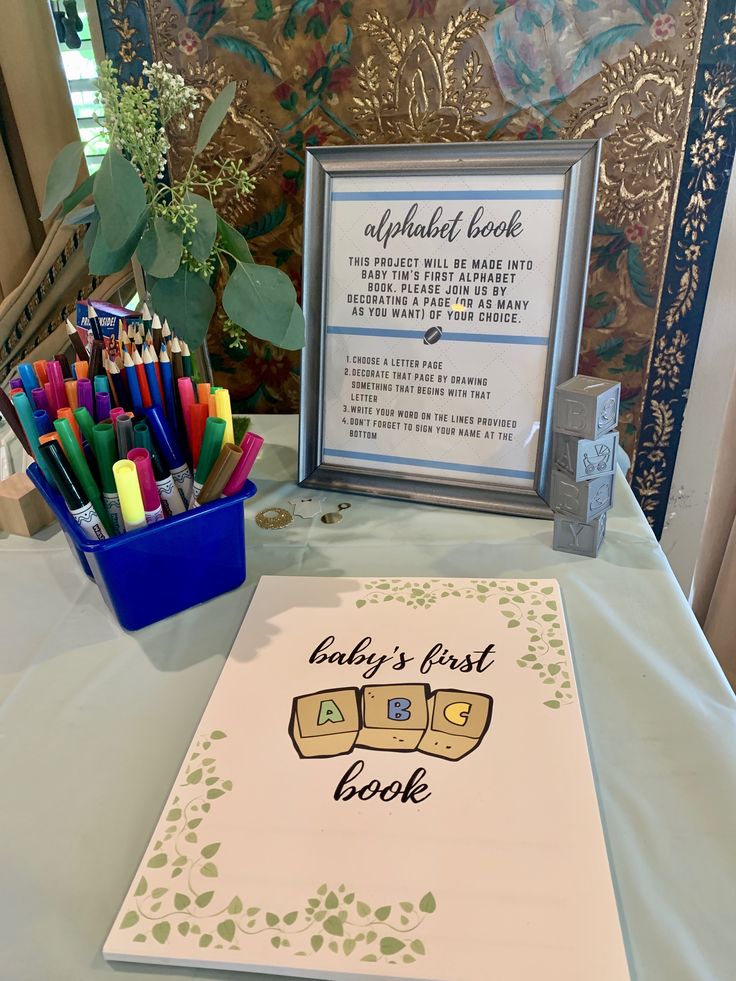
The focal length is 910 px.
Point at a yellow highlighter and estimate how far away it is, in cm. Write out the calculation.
Pixel: (129, 494)
Endpoints: (122, 460), (135, 529)
Apparent size = sqrt((135 - 122)^2 + (529 - 460)^2) = 70 px
Physical size: about 5.0 cm
Distance = focal length * physical size / apparent size = 910 * 5.0 / 70 = 65.0 cm
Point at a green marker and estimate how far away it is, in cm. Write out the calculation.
Pixel: (82, 470)
Endpoints: (58, 419), (112, 534)
Apparent size = sqrt((112 - 58)^2 + (534 - 419)^2) = 127 px
Physical size: about 9.3 cm
Distance = focal length * physical size / apparent size = 910 * 9.3 / 127 = 66.6 cm
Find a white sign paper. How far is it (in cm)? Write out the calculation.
Pixel: (440, 324)
Endpoints: (425, 474), (452, 180)
Apparent size = sqrt((452 - 425)^2 + (474 - 180)^2) = 295 px
Physical size: about 26.6 cm
Distance = focal length * physical size / apparent size = 910 * 26.6 / 295 = 82.1 cm
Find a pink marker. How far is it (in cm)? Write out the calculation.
Pixel: (147, 485)
Endpoints: (137, 447), (156, 521)
Apparent size = sqrt((156 - 137)^2 + (521 - 447)^2) = 76 px
Physical size: about 5.6 cm
Distance = focal length * physical size / apparent size = 910 * 5.6 / 76 = 67.1 cm
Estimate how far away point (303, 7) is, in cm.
86.4
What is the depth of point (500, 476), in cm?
83.0
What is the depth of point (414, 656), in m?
0.648
